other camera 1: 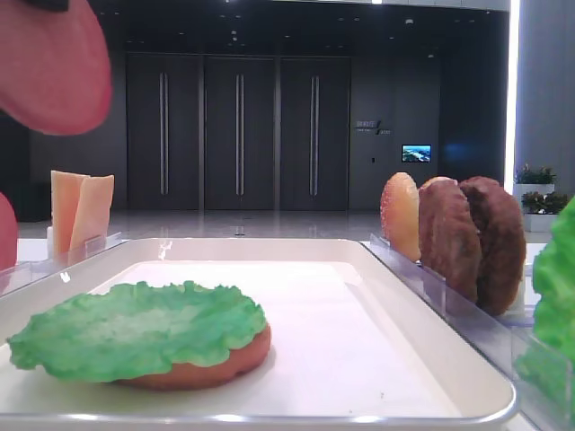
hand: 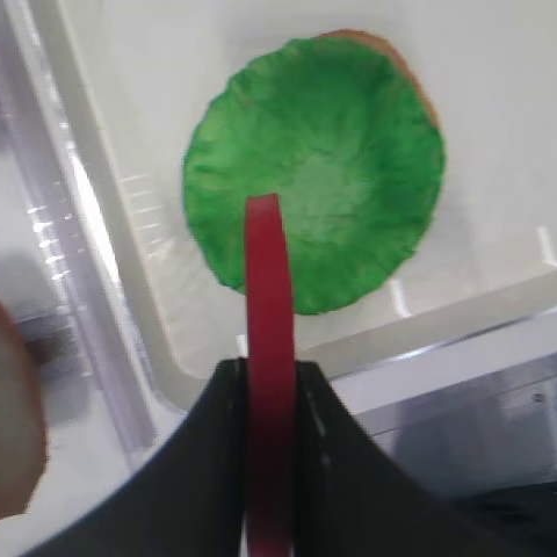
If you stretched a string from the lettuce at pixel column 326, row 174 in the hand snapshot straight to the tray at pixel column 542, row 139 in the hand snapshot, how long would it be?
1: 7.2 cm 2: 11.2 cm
2
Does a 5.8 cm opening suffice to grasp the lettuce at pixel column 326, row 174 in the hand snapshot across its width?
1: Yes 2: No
2
